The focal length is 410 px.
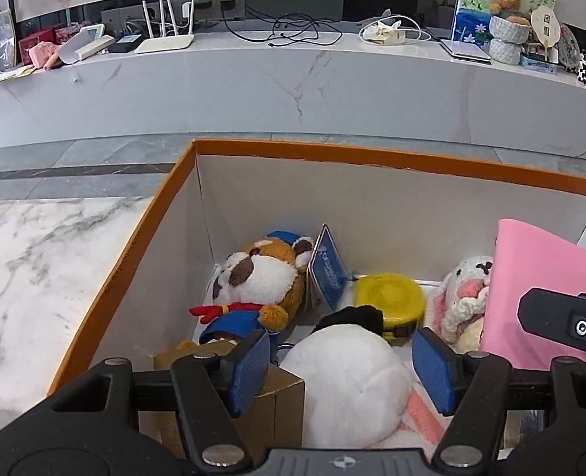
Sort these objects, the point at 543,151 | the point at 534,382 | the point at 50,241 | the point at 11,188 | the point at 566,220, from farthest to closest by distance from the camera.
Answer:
the point at 543,151
the point at 11,188
the point at 50,241
the point at 566,220
the point at 534,382

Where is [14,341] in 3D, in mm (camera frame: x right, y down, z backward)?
(-223, 79, -258)

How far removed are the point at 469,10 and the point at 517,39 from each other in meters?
0.204

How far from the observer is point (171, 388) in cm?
9.4

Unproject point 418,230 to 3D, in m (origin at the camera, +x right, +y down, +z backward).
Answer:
(0.083, -0.005, -0.262)

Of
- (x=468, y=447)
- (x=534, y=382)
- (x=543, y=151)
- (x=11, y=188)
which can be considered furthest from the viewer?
(x=543, y=151)

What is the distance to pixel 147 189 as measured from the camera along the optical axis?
3.559ft

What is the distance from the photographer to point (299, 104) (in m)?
1.232

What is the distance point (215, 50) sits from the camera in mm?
1122

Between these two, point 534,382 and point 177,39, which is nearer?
point 534,382

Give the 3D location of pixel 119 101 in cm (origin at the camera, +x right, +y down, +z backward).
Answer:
(-59.5, -45.4, -123.4)

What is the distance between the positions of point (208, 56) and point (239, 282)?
1097 mm

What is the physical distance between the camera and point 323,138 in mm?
1288

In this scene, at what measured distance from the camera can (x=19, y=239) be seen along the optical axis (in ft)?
1.139

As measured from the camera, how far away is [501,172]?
0.227 metres

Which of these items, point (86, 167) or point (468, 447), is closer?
point (468, 447)

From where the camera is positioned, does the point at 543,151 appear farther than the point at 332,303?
Yes

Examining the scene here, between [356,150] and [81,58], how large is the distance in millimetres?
1324

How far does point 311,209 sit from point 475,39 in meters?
1.335

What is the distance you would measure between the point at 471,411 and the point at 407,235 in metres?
0.203

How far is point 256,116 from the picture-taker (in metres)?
1.266

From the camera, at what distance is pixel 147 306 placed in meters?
0.193

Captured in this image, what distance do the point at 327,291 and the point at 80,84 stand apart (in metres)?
1.323
